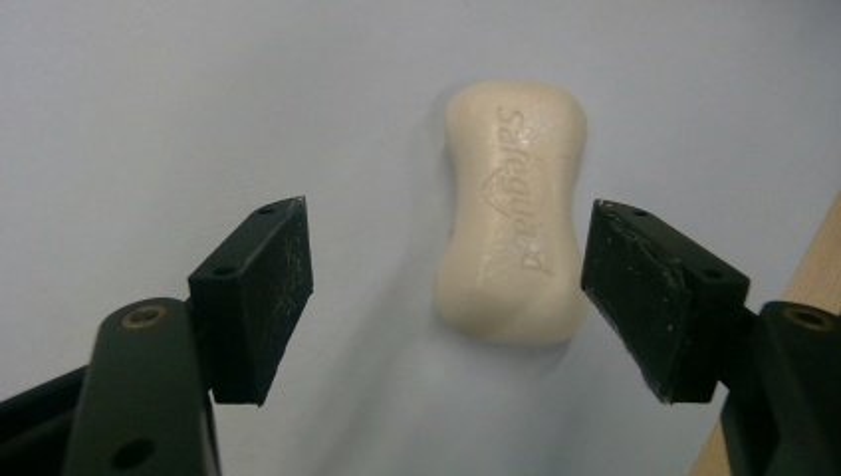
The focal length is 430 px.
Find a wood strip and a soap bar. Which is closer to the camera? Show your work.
Wood strip: pixel (814, 290), depth ≈ 16.4 cm
Soap bar: pixel (508, 296), depth ≈ 13.3 cm
Depths: 13.3 < 16.4
Answer: soap bar
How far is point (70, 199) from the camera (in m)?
0.169
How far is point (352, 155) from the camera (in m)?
0.173
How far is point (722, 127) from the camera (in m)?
0.179
